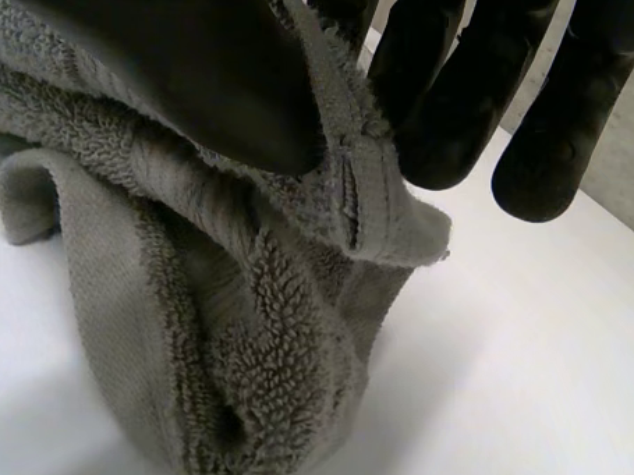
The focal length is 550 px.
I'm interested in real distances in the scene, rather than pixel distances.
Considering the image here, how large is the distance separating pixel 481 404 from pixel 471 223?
165 millimetres

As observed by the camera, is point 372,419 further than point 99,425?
Yes

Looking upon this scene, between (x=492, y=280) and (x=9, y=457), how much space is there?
24.7 cm

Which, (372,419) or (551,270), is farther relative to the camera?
(551,270)

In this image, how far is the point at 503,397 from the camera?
229 millimetres

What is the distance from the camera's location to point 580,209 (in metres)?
0.529

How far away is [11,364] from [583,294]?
0.331m

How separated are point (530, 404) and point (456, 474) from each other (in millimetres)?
66

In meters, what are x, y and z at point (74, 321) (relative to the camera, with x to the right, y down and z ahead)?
(-0.070, 0.024, 0.165)

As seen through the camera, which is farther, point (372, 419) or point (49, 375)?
point (372, 419)

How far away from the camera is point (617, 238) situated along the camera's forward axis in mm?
514

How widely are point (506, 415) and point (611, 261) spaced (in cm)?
28.7

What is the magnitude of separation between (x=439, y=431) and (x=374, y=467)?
0.118ft

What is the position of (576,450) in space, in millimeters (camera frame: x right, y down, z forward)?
(110, 91, 226)

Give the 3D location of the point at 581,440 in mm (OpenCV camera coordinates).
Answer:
(116, 89, 232)

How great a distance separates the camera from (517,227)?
0.401 meters

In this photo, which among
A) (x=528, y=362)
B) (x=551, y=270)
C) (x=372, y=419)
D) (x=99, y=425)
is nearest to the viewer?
(x=99, y=425)

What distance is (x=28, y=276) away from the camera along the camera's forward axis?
168 mm

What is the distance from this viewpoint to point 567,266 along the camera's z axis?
0.385 m

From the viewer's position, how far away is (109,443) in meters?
0.144

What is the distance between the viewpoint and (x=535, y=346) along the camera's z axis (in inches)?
10.74

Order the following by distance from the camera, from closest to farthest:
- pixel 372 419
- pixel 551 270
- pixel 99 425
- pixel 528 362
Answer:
pixel 99 425 < pixel 372 419 < pixel 528 362 < pixel 551 270

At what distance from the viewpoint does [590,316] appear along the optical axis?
1.093 feet
